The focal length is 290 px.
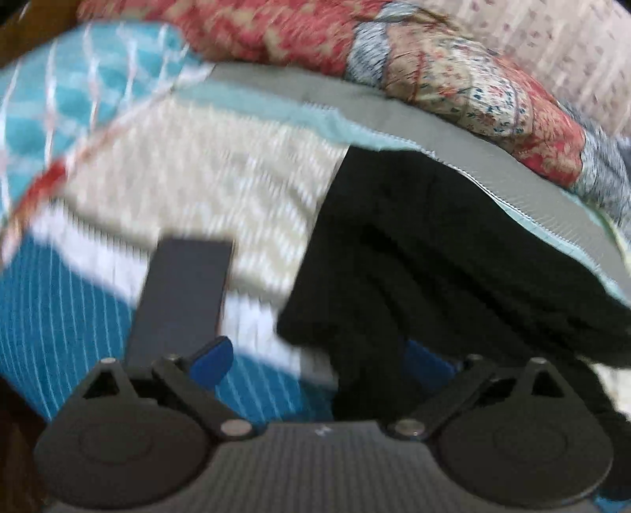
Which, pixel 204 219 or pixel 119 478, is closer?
pixel 119 478

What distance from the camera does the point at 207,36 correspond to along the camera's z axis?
422mm

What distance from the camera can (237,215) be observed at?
26.7 cm

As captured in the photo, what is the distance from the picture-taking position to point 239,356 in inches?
7.75

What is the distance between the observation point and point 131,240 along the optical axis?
0.747ft

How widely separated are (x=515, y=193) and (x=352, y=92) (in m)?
0.36

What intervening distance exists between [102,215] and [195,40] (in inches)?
18.18

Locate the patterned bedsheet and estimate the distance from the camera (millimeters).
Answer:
[221, 186], 286 millimeters

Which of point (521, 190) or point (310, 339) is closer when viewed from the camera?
point (310, 339)

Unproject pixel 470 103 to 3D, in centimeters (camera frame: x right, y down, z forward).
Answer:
(30.3, -34.8, 48.1)

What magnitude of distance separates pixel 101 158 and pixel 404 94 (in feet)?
1.80

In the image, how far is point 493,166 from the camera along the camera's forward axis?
1.609 ft

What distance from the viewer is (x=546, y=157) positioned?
51.8 cm

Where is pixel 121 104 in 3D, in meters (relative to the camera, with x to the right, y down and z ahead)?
(-0.326, -0.269, 0.332)

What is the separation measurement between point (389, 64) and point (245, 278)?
51.2 centimetres

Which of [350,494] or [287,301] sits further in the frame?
[287,301]

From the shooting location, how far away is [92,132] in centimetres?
29.3

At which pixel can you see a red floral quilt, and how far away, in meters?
(454,79), 0.467 meters

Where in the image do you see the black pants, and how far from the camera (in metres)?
[434, 257], 0.268 metres

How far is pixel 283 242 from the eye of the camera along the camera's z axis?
0.26 metres
